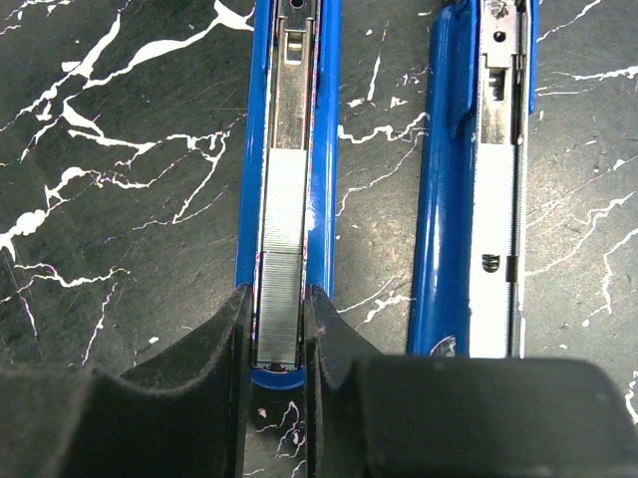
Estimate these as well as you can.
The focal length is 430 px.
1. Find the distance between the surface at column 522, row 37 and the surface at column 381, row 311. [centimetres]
10.2 cm
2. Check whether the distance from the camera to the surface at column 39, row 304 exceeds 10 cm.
yes
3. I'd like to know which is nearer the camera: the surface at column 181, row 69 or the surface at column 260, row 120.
the surface at column 260, row 120
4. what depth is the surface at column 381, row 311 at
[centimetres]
16.2 cm
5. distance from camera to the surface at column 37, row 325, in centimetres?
16.7 cm
